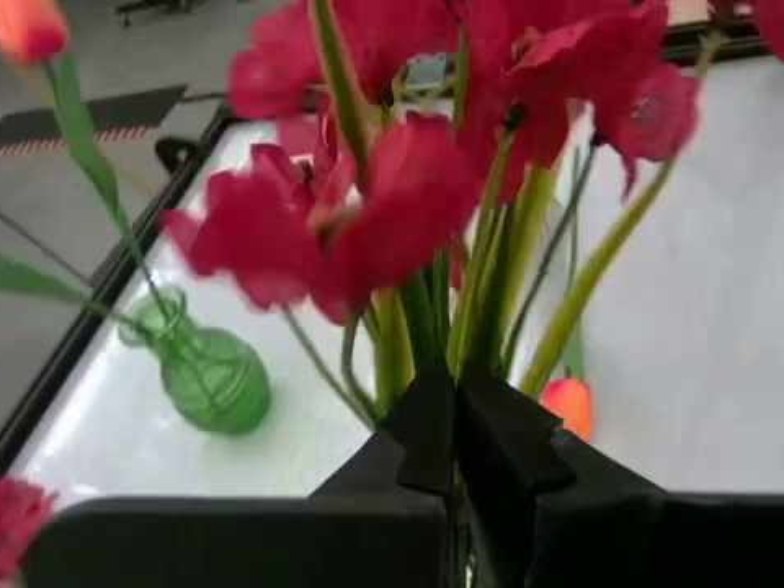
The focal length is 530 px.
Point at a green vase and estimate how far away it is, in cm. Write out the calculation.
Pixel: (214, 374)
Edges: (129, 311), (262, 419)
Size in the image = √((262 − 129)² + (419 − 311)²) = 171 px
Actual size ≈ 13.5 cm
Depth = focal length × actual size ÷ size in the image = 530 × 13.5 ÷ 171 = 41.8 cm
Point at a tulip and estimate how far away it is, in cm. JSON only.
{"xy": [28, 25], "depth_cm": 25.7}
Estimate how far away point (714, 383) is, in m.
0.368
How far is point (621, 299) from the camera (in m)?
0.431
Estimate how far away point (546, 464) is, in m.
0.064
